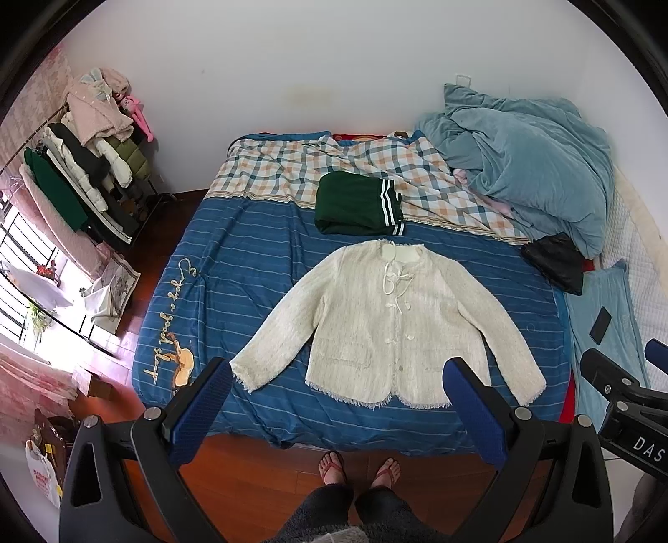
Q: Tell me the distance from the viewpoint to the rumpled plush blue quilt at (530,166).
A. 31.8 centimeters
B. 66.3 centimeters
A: B
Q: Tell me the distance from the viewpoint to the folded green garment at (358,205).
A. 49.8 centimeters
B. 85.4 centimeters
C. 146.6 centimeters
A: B
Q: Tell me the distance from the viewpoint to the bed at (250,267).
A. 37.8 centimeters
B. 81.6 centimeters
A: B
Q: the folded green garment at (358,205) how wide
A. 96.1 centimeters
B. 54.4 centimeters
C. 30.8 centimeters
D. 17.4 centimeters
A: C
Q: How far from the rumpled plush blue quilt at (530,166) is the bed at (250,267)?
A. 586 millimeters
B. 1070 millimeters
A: B
